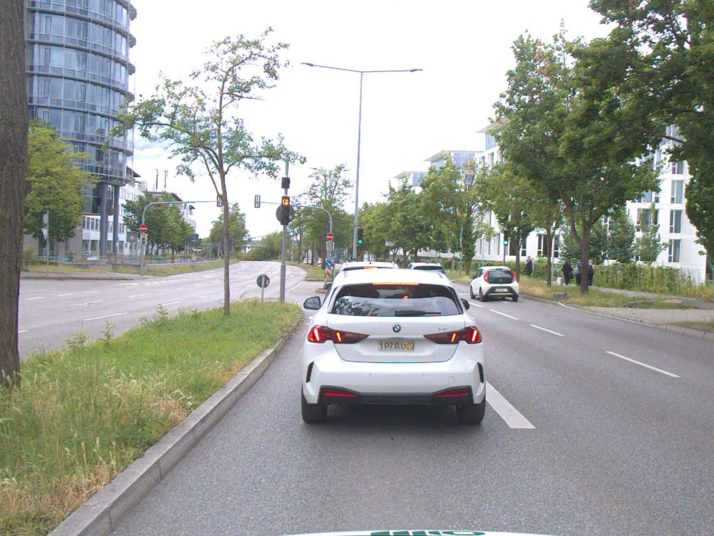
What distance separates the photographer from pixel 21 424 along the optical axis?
5.31 meters

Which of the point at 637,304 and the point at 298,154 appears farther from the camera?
the point at 637,304

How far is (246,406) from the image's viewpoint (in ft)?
26.0

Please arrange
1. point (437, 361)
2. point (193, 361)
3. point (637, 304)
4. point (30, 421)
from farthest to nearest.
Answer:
1. point (637, 304)
2. point (193, 361)
3. point (437, 361)
4. point (30, 421)

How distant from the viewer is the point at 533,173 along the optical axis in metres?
32.0

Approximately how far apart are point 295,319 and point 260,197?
41720 mm

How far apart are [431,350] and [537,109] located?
1031 inches

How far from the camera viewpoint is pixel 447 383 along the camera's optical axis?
21.1ft

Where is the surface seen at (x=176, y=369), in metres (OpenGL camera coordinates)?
(-2.23, -1.19, -9.04)

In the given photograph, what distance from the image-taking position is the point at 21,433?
207 inches

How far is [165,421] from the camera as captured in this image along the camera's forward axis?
610 centimetres

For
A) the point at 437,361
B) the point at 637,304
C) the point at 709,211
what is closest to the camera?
the point at 437,361

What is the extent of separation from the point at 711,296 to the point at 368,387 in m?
28.4

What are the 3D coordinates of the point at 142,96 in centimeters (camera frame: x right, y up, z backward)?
(-461, 352, -1573)

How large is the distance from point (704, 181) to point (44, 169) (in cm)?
4127

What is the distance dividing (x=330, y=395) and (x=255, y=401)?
2.22 metres

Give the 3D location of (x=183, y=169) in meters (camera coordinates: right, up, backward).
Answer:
(-4.05, 2.19, -17.01)

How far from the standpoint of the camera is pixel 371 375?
642cm

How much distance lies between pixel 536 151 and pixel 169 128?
2123 centimetres

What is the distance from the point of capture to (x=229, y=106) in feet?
52.4

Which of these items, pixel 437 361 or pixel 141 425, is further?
pixel 437 361

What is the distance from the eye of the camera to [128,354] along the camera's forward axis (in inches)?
398

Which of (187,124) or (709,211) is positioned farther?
(709,211)
